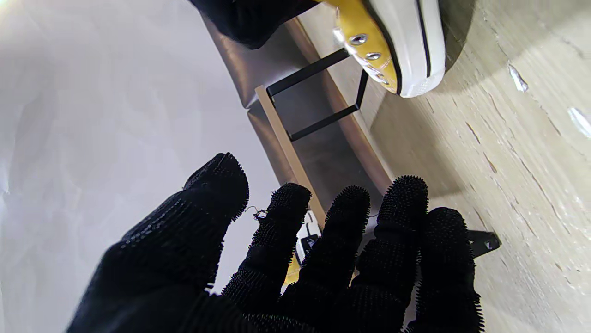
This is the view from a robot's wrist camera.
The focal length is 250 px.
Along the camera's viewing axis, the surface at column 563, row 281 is 19.2 cm out.
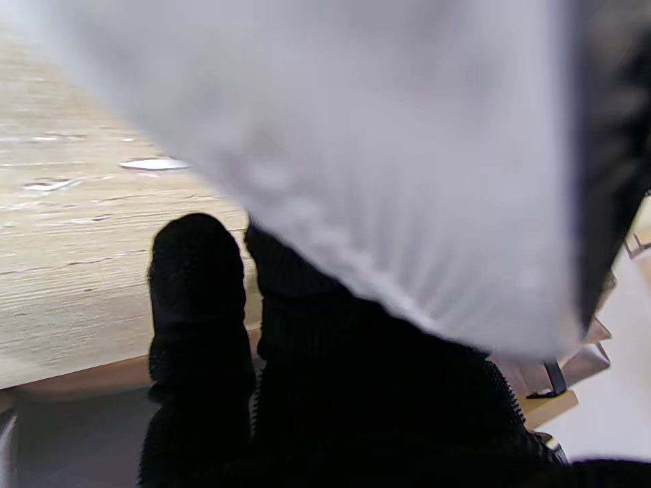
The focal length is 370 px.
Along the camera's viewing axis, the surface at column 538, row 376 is 30.2 cm out.
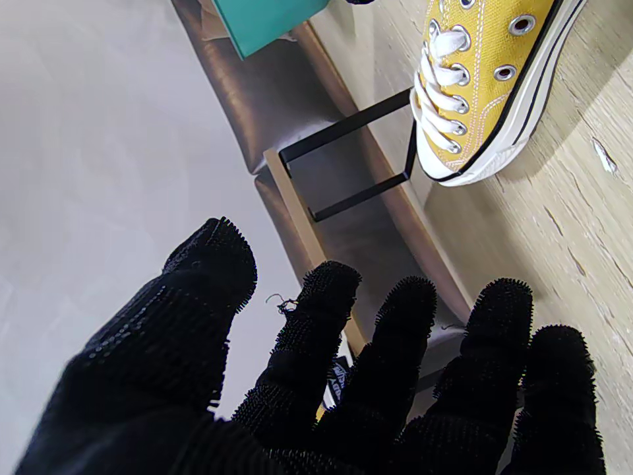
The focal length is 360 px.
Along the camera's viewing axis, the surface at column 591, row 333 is 24.1 cm out.
